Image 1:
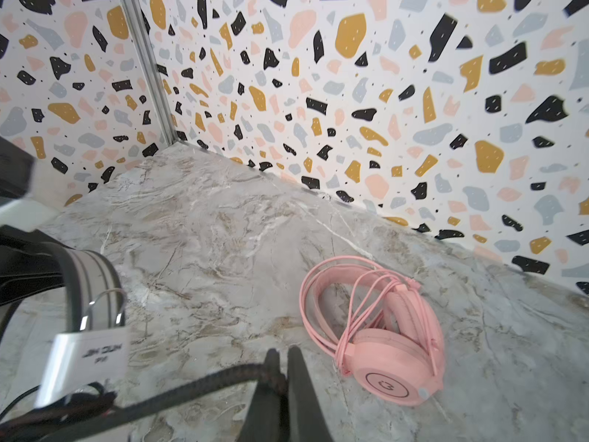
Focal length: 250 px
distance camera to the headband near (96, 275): 171 millimetres.
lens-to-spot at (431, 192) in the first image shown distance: 549 millimetres.
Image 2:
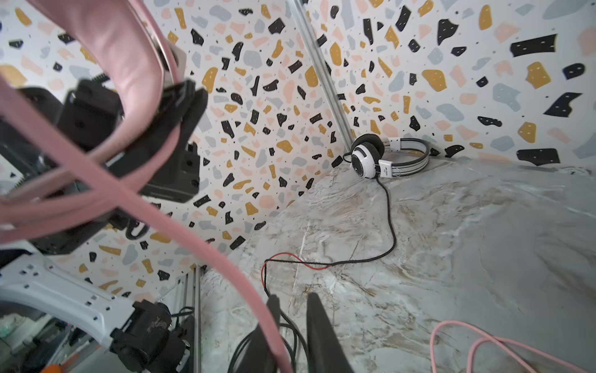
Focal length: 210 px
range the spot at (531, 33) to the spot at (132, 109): 551 millimetres.
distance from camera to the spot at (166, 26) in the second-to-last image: 623 millimetres.
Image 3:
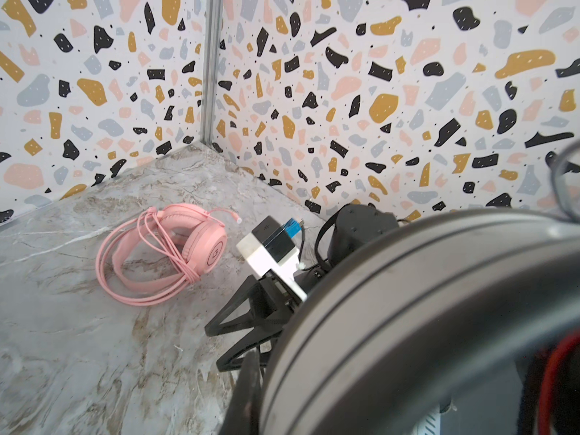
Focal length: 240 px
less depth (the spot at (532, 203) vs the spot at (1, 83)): The spot at (1, 83).
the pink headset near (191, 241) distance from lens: 431 millimetres.
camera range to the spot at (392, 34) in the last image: 552 millimetres.
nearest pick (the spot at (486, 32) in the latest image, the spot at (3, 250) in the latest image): The spot at (3, 250) in the latest image.
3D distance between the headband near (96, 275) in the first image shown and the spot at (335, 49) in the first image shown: 514 millimetres.
